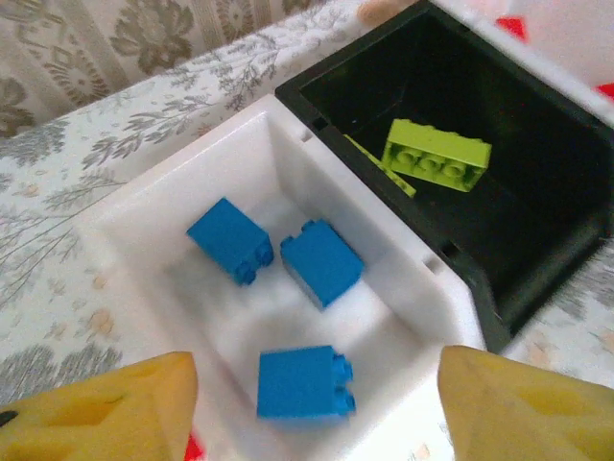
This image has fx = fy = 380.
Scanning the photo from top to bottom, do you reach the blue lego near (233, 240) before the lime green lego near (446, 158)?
No

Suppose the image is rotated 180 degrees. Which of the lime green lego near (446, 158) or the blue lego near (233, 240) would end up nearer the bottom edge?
The lime green lego

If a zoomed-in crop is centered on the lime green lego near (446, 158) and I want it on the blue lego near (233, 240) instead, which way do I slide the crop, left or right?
Left

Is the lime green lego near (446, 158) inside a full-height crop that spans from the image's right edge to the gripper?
Yes

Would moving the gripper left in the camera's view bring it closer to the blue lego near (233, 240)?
Yes

